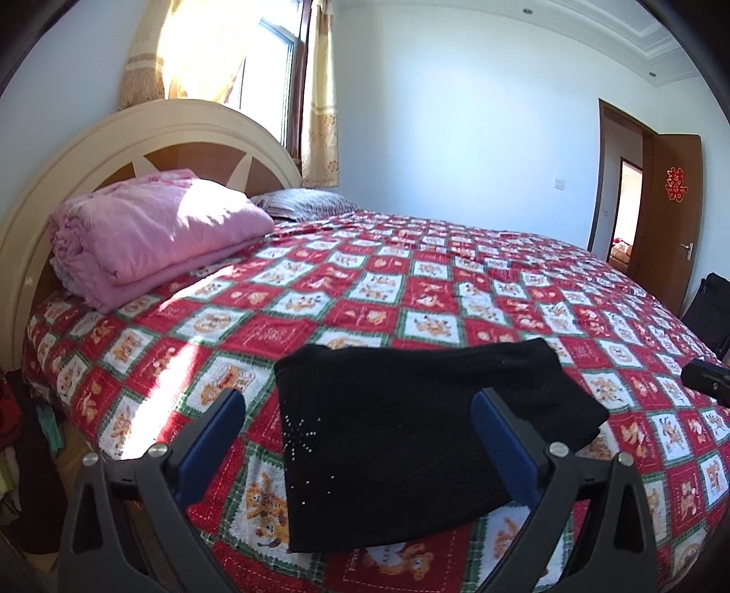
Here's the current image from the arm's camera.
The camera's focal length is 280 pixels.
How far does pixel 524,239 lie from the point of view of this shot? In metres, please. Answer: 1.2 m
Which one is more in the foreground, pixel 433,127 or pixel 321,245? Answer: pixel 321,245
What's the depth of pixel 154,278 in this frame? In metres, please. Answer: 0.4 m
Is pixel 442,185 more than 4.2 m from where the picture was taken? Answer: no
